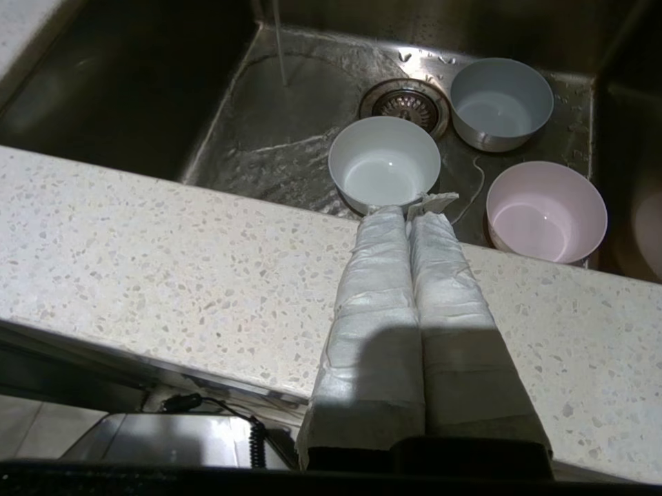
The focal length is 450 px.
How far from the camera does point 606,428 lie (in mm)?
188

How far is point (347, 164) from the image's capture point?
20.79 inches

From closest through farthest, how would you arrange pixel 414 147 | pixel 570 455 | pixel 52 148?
pixel 570 455 → pixel 52 148 → pixel 414 147

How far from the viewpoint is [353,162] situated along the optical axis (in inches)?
20.92

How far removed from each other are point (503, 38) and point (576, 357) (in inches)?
19.56

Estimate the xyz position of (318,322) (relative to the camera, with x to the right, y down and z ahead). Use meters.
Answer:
(-0.006, 0.037, 0.221)

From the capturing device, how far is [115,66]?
0.42 m

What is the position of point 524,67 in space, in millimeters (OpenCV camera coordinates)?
(245, -230, 542)

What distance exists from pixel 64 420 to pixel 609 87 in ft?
4.22

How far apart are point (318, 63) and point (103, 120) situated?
0.994 feet

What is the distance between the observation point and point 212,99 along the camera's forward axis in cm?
58.6

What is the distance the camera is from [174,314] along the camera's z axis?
0.746ft

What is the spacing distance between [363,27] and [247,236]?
48.3 centimetres

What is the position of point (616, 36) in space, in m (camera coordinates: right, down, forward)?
(0.351, -0.261, 0.513)

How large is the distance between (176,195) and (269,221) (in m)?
0.06

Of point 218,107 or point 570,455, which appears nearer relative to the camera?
point 570,455

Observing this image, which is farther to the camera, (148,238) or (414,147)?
(414,147)

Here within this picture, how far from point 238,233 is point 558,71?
1.795ft

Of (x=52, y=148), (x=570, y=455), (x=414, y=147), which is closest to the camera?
(x=570, y=455)

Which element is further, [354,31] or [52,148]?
[354,31]

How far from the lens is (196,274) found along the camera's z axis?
235 millimetres

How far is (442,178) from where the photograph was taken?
0.54 metres

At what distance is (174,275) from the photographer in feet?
0.77
